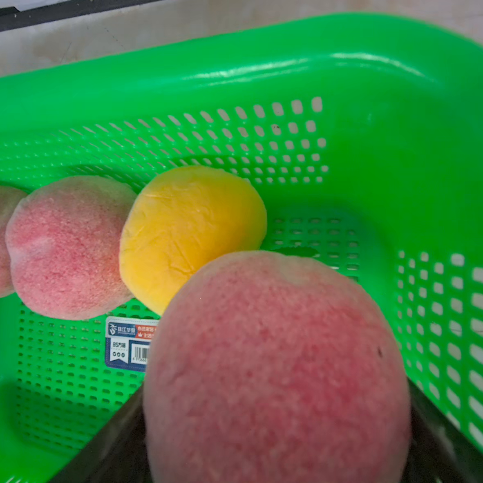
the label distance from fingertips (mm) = 155
